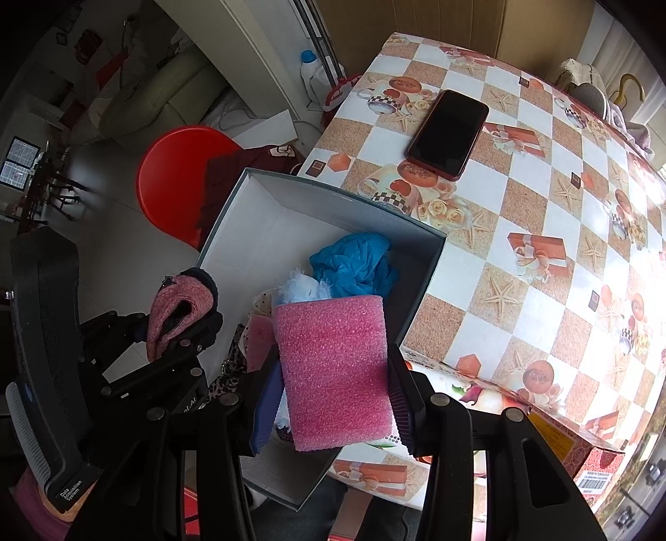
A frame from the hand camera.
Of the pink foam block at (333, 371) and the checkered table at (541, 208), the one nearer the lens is the pink foam block.
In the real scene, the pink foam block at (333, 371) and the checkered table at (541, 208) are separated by 33 cm, point to point.
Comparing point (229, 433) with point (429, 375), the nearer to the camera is point (229, 433).
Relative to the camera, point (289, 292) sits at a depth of 21 cm.
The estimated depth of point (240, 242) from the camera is 28 cm.
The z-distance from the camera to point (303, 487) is 21 cm.
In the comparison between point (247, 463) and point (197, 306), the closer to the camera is point (197, 306).
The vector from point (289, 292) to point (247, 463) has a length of 20 cm.
